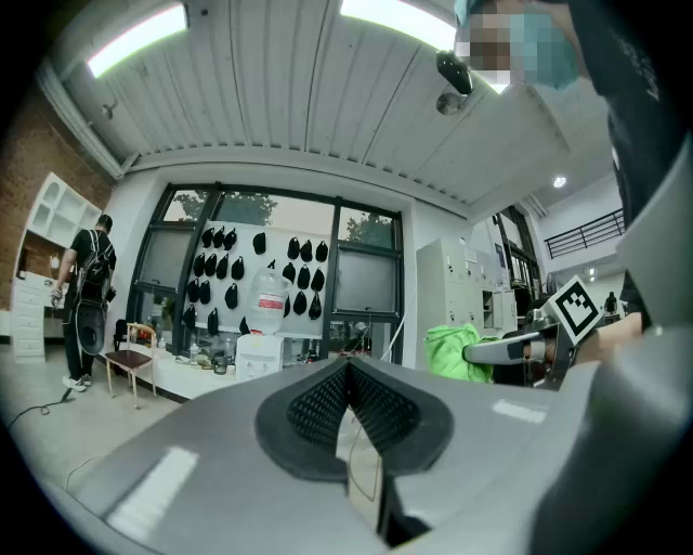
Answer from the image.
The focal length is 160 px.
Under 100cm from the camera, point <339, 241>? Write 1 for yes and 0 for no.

0

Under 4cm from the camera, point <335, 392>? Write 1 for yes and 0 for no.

0

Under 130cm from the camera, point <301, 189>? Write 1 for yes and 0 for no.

0

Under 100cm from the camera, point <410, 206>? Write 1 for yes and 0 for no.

0

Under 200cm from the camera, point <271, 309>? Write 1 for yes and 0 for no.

1

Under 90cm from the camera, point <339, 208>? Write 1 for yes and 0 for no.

0

